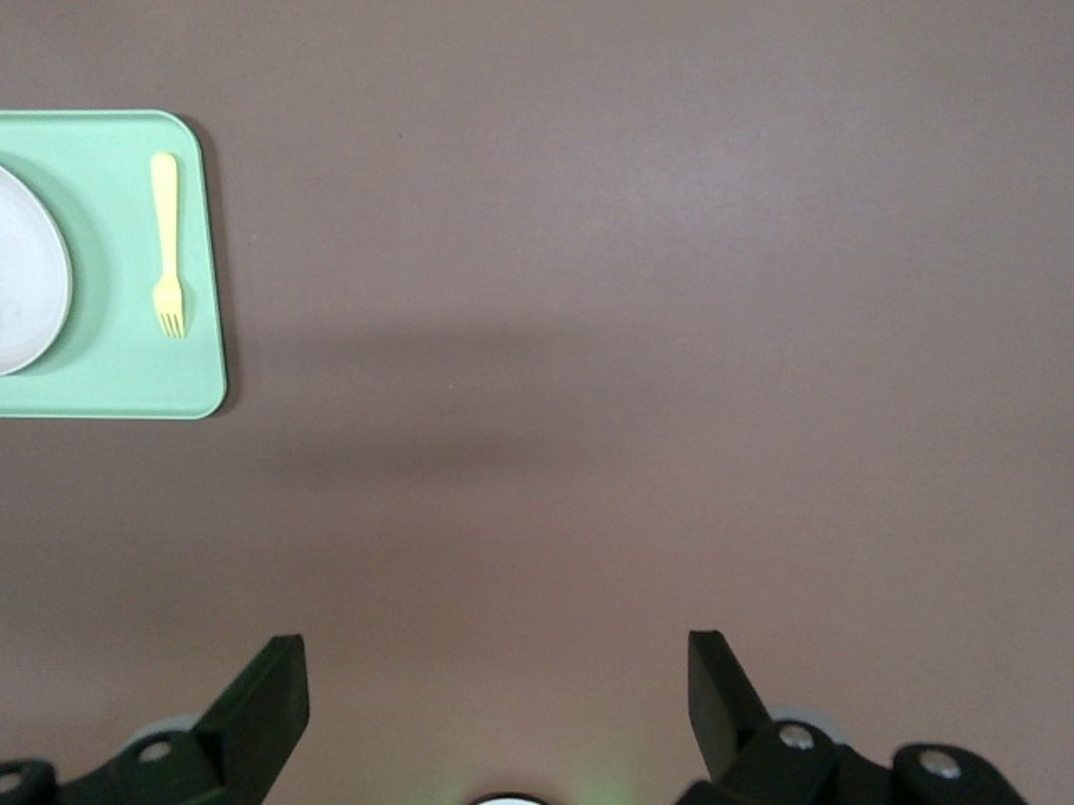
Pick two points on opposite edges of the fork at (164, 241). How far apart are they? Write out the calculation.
Physical size ≈ 15.6 cm
Edge pixels: (161, 153), (169, 335)
Size in pixels = √((169 − 161)² + (335 − 153)²) = 182 px
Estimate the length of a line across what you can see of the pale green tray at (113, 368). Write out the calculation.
Physical size ≈ 26.9 cm
Edge pixels: (113, 111), (113, 416)
Size in pixels = 416 − 111 = 305 px
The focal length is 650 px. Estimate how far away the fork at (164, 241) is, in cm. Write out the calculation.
Distance = focal length × physical size / size in pixels = 650 × 15.6 / 182 = 55.7 cm
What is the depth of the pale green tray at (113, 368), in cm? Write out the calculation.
Distance = focal length × physical size / size in pixels = 650 × 26.9 / 305 = 57.3 cm
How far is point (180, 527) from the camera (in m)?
0.64
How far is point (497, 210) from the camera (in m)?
0.55
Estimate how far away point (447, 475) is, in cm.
60.7
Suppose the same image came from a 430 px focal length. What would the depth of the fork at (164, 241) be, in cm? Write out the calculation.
Distance = focal length × physical size / size in pixels = 430 × 15.6 / 182 = 36.9 cm
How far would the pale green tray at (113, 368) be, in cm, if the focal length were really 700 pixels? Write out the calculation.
Distance = focal length × physical size / size in pixels = 700 × 26.9 / 305 = 61.7 cm
